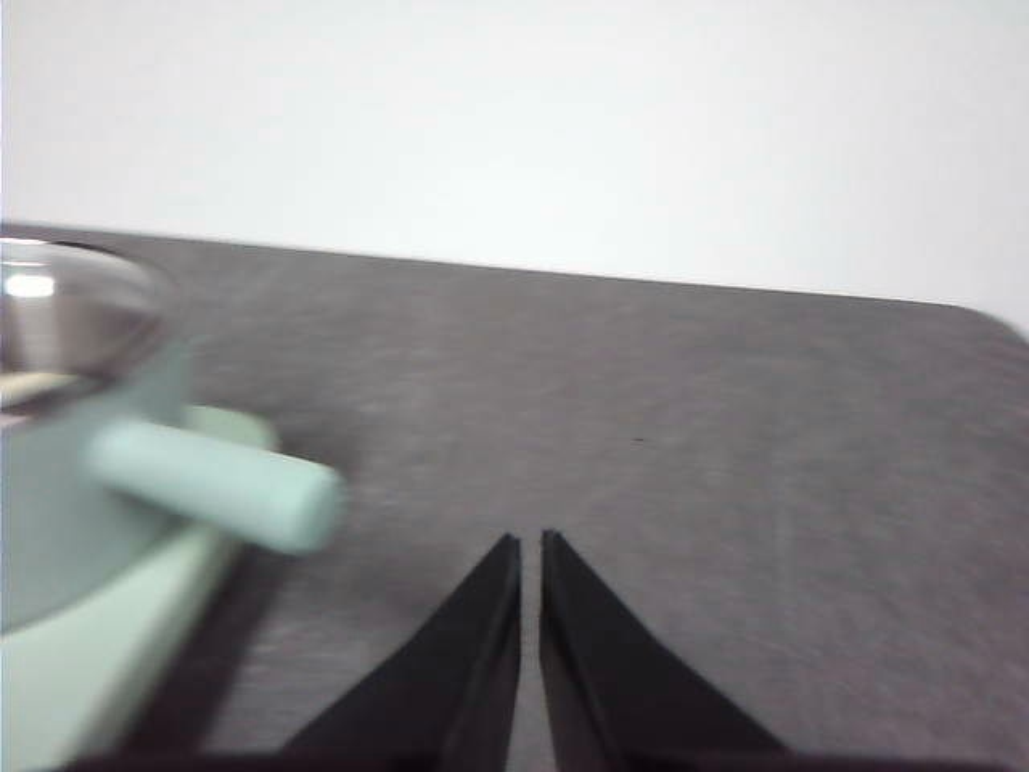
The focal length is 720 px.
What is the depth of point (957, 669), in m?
0.34
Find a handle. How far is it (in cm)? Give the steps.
Location: (217, 483)
Edges: (87, 446), (337, 519)
Span in the image = √((337 − 87)² + (519 − 446)²) = 260 px
Physical span ≈ 8.8 cm
Depth = focal length × physical span ÷ span in the image = 720 × 8.8 ÷ 260 = 24.4 cm
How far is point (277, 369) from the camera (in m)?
0.53
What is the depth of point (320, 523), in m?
0.24
